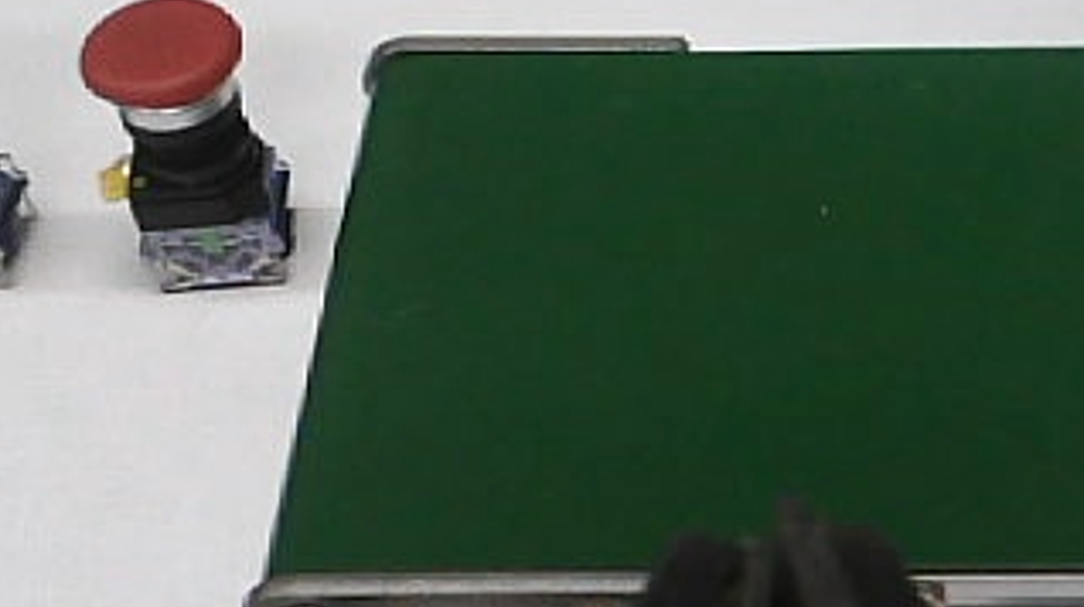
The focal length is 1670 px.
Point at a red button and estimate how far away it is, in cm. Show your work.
Location: (158, 52)
Endpoints: (83, 51), (240, 51)
Apparent size = 240 - 83 = 157 px
Real size ≈ 3.7 cm
Distance from the camera = focal length × real size / apparent size = 1670 × 3.7 / 157 = 39.4 cm
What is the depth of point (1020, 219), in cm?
37.9
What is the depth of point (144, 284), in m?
0.456
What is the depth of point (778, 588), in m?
0.101
